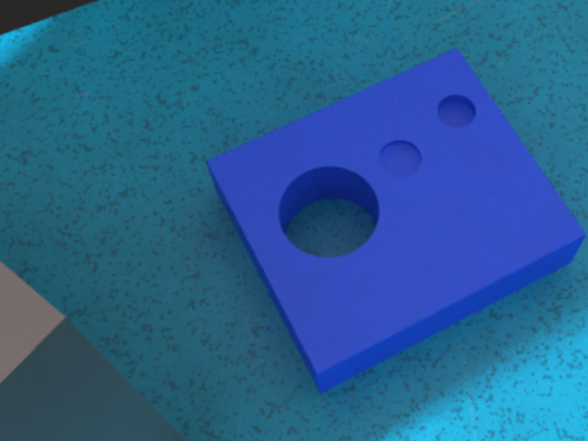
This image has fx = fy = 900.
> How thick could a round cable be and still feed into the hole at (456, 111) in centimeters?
1.6
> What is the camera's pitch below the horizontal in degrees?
65
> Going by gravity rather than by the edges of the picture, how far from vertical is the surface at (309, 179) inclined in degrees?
0
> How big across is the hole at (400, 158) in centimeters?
1.7
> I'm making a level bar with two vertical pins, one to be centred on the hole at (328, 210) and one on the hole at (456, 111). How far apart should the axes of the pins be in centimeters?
6.9
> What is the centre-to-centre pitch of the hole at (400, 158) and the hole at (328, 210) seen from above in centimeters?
3.6
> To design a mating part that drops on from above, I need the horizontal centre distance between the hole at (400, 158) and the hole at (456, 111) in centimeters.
3.2
